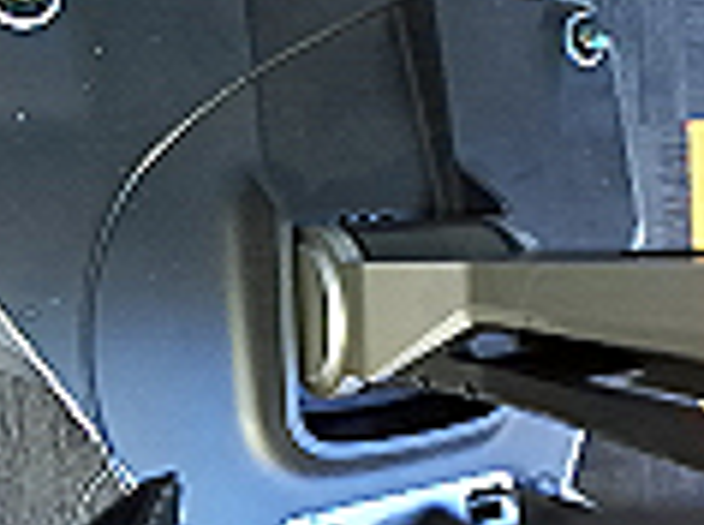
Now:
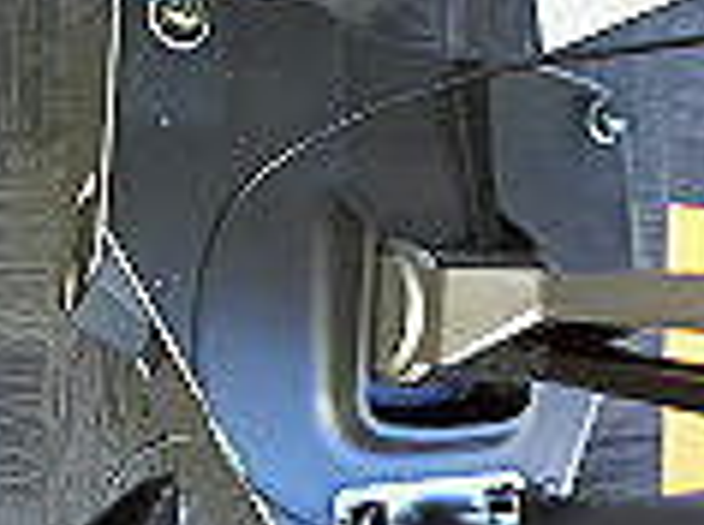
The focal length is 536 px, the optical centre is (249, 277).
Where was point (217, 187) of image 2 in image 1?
[95, 188]
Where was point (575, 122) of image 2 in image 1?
[549, 45]
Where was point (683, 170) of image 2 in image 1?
[701, 79]
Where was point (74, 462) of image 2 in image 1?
[35, 489]
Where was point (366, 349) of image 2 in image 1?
[295, 358]
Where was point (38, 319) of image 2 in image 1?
out of view
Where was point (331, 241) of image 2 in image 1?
[243, 233]
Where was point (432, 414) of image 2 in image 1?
[394, 415]
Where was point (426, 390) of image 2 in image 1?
[387, 387]
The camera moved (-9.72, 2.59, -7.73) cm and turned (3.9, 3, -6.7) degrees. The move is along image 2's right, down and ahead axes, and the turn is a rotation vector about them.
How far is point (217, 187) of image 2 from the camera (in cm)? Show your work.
Match in image 1: (95, 188)
Lens distortion: small
Corrected for the turn = (95, 188) rotated by (-3.9, -3, 6.7) degrees = (75, 205)
Parallax in x = 75 - 217 = -142 px
Pixels from centre = 75 - 249 = -174 px
Depth = (focal length * move right - pixels from centre * move ahead) / parallax = (536 * (-9.72) - (-174) * (-7.73)) / (-142) = (-5209.92 - 1345.02) / (-142) = -6554.94 / (-142) = 46.2 cm
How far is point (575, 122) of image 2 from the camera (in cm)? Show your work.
Match in image 1: (549, 45)
Lens distortion: small
Corrected for the turn = (549, 45) rotated by (-3.9, -3, 6.7) degrees = (528, 126)
Parallax in x = 528 - 575 = -47 px
Pixels from centre = 528 - 249 = 279 px
Depth = (focal length * move right - pixels from centre * move ahead) / parallax = (536 * (-9.72) - 279 * (-7.73)) / (-47) = (-5209.92 - (-2156.67)) / (-47) = -3053.25 / (-47) = 65.0 cm
